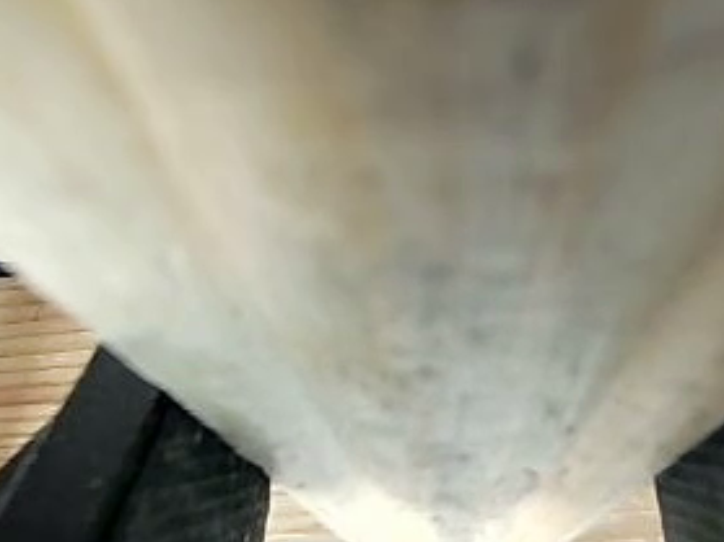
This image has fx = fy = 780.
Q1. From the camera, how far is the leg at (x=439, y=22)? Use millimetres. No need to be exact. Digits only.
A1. 39

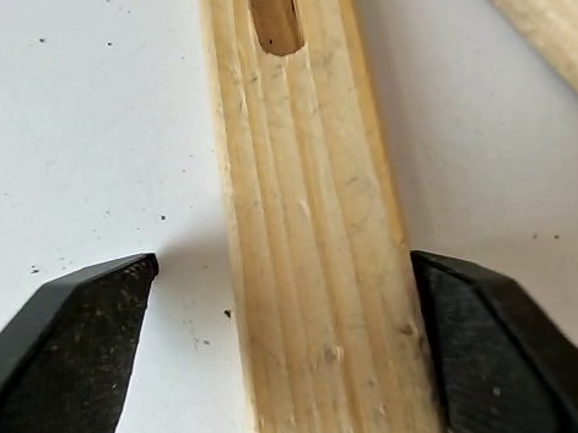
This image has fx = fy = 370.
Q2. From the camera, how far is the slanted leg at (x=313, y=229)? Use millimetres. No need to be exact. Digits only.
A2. 91

